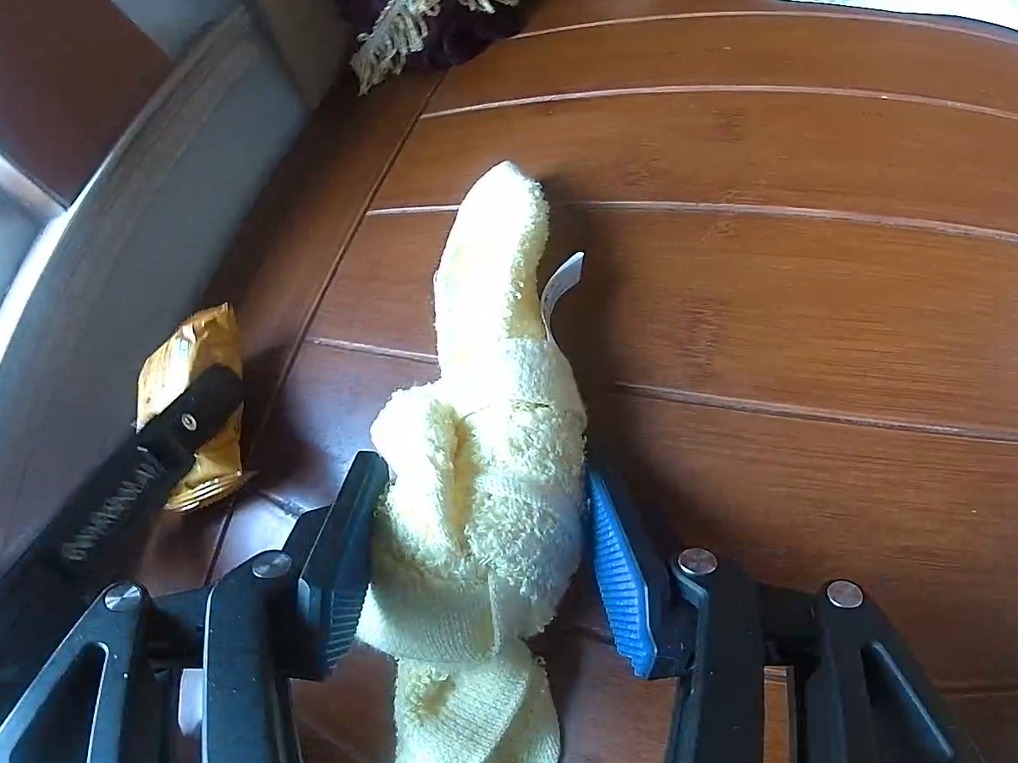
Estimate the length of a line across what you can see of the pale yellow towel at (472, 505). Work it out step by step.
True size ≈ 4.2 cm
Edges: (380, 499), (583, 513)
Size in the image = √((583 - 380)² + (513 - 499)²) = 203 px
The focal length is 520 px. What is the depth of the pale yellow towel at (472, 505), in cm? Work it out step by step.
Depth = focal length · true size / size in the image = 520 · 4.2 / 203 = 10.8 cm
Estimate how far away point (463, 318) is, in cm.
13.7
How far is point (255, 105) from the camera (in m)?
0.274
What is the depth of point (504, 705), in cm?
9.0
